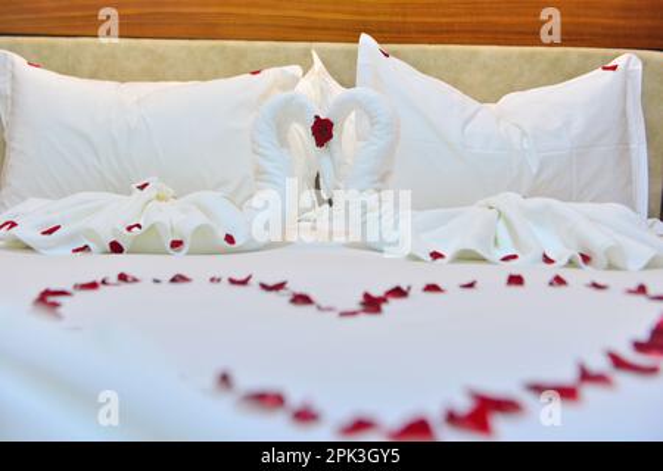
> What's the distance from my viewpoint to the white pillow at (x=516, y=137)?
About 103.9 inches.
